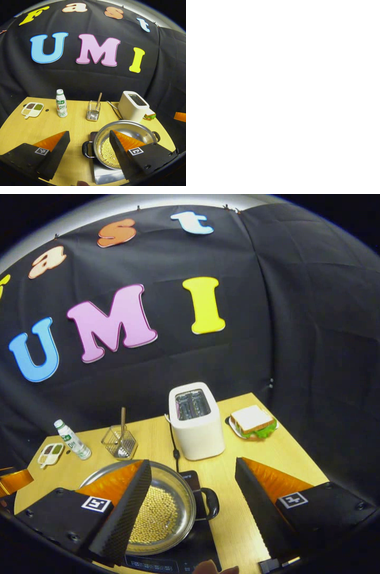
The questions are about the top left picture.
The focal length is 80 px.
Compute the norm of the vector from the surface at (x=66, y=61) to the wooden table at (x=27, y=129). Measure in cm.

Around 61.0 centimeters, point to point.

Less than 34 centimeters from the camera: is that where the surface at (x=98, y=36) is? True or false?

False.

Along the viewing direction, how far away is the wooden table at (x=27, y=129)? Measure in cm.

It's about 32.4 centimeters away.

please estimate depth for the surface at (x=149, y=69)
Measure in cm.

Around 70.9 centimeters.

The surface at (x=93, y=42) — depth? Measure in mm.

Roughly 533 millimeters.

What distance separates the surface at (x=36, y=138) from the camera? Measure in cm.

Maybe 29.5 centimeters.

